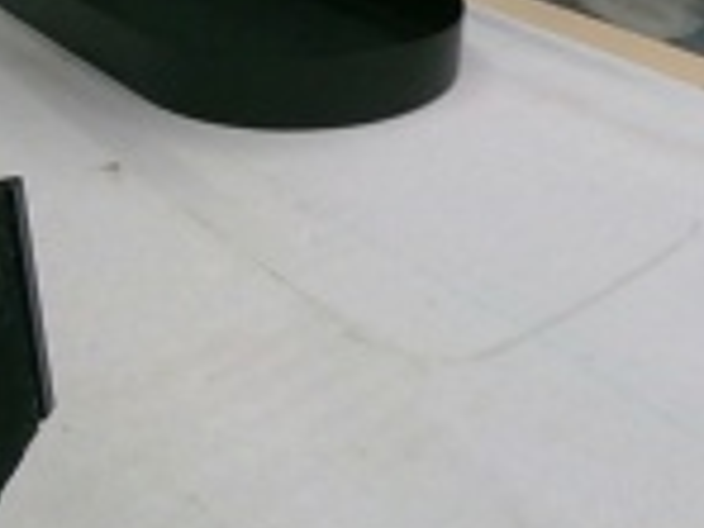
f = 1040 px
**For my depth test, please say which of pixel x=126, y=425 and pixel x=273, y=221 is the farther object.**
pixel x=273, y=221

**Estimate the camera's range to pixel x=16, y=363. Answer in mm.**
89 mm

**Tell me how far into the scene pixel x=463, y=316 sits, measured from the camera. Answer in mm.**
304 mm

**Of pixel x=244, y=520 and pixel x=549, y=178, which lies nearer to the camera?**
pixel x=244, y=520

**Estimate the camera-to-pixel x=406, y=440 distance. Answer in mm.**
260 mm

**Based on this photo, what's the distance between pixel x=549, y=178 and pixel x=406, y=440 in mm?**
151 mm

